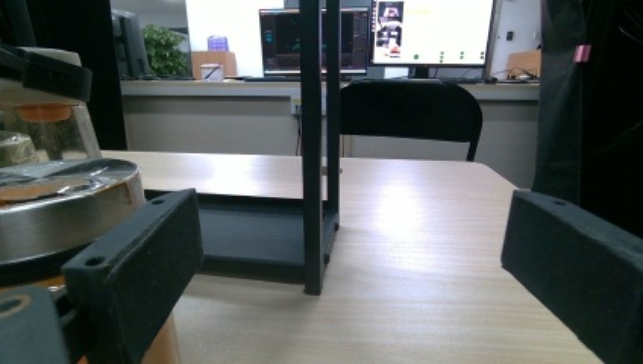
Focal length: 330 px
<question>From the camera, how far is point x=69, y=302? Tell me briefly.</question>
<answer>Approximately 5.7 centimeters.</answer>
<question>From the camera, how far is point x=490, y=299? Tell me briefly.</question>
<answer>Approximately 22.2 centimeters.</answer>
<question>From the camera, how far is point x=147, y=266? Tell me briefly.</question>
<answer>Approximately 6.7 centimeters.</answer>
